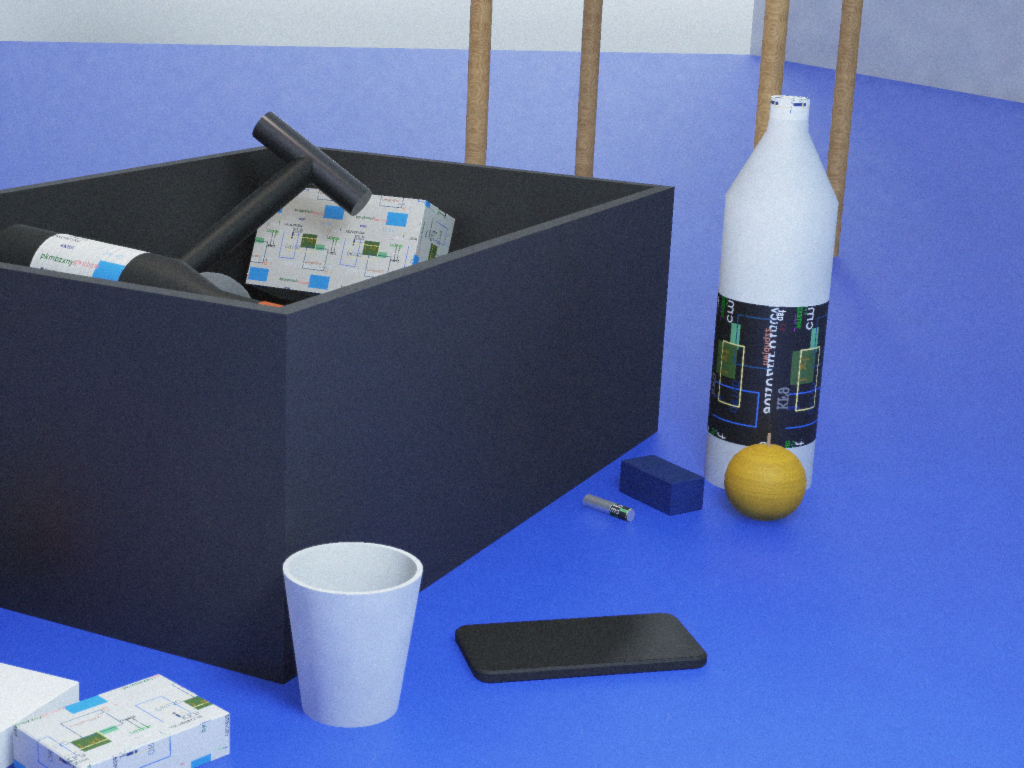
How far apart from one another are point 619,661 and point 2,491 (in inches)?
15.49

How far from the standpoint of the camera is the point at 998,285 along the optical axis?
86.61 inches

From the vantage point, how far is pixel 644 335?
55.74 inches

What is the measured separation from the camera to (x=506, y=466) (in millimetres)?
1199

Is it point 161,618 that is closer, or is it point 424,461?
point 161,618

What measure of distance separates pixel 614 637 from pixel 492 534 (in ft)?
0.628

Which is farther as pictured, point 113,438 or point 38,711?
point 113,438

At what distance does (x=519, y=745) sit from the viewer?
0.903 m

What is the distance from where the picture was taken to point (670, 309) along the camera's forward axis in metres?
1.970

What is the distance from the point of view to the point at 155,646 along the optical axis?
99.9cm

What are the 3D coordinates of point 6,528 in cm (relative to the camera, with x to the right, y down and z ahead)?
(-31.4, 9.0, 103.1)

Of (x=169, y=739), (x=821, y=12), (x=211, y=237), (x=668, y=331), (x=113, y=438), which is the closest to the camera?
(x=169, y=739)

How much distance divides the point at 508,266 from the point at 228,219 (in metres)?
0.294

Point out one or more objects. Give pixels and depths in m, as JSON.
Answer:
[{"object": "block", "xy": [661, 485], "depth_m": 1.272}, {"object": "battery", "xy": [609, 508], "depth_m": 1.259}]

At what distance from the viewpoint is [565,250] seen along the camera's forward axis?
1.234m

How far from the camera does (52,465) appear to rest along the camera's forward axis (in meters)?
1.003

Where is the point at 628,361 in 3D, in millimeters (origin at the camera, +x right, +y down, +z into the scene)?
(98, -19, 1391)

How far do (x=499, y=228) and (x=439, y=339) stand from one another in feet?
1.440
